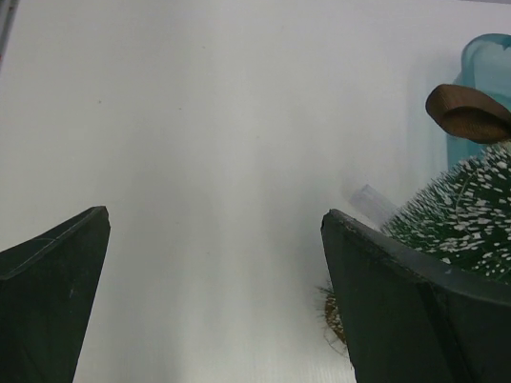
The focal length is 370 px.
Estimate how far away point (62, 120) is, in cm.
50.3
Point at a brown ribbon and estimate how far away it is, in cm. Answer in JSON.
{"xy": [465, 112], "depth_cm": 16.4}
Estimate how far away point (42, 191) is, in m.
0.459
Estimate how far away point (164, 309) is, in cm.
41.8
